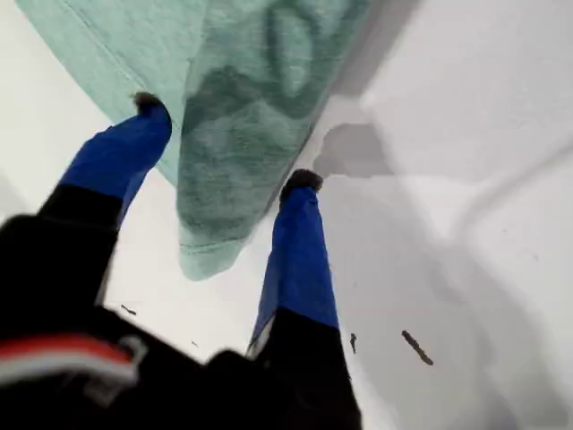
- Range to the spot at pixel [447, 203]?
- 13.2 centimeters
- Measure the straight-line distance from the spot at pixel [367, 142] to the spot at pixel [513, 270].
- 5.8 centimeters
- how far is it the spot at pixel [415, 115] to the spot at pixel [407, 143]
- 0.9 centimeters
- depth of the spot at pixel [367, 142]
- 13.4 centimeters
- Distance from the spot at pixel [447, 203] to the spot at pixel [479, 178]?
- 1.2 centimeters
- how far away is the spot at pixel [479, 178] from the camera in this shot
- 12.3 centimeters
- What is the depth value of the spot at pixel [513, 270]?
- 13.4 centimeters
